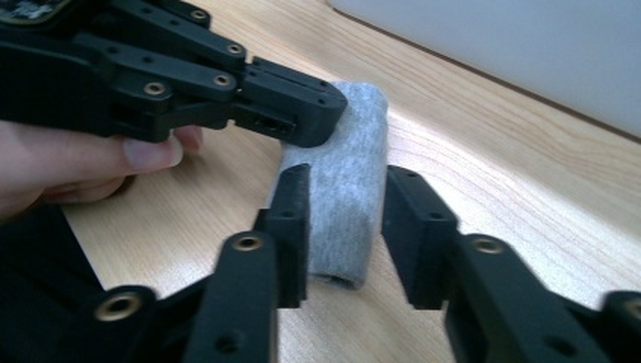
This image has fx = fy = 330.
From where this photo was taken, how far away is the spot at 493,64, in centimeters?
16.5cm or so.
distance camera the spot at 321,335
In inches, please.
I'd estimate 5.0in.
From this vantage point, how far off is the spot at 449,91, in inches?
6.9in or so.
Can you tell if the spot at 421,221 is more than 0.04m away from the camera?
Yes.
